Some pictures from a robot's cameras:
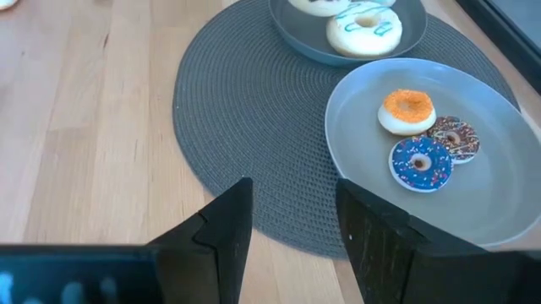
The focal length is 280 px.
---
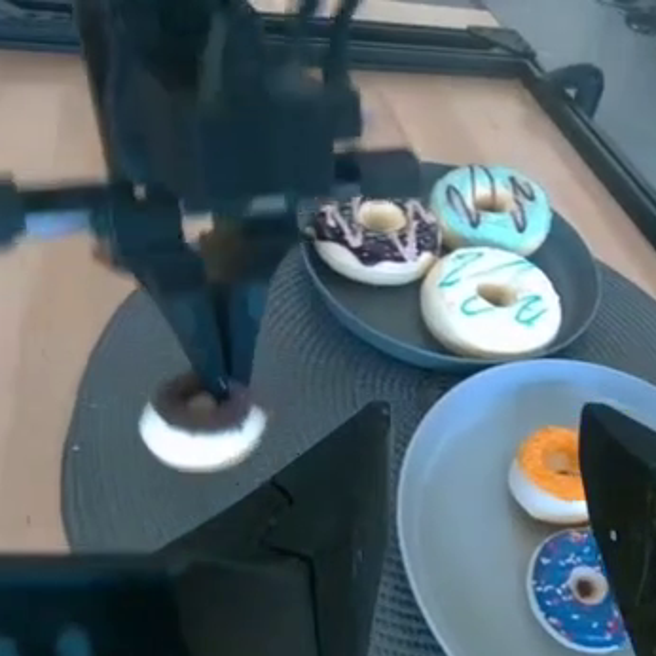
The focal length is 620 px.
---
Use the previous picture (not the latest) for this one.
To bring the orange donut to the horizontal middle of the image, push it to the left.
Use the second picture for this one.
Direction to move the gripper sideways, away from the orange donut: left.
